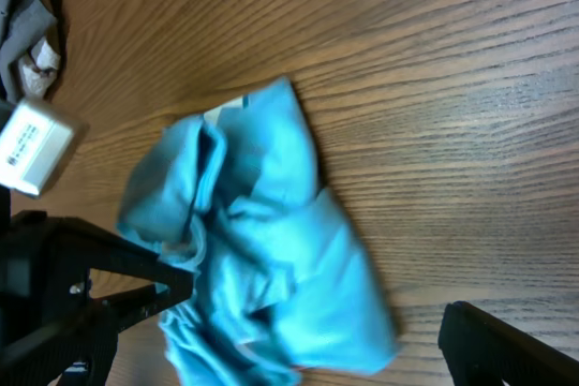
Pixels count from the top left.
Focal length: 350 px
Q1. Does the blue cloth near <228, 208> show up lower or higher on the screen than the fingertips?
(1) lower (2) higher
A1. 2

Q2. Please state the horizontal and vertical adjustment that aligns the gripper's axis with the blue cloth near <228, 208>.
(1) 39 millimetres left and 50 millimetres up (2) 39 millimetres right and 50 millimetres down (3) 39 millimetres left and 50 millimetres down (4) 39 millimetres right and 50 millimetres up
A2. 3

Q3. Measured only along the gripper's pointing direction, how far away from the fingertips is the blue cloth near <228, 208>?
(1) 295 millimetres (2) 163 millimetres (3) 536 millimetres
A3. 2

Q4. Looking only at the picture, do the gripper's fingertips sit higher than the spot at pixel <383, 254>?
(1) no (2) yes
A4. 1

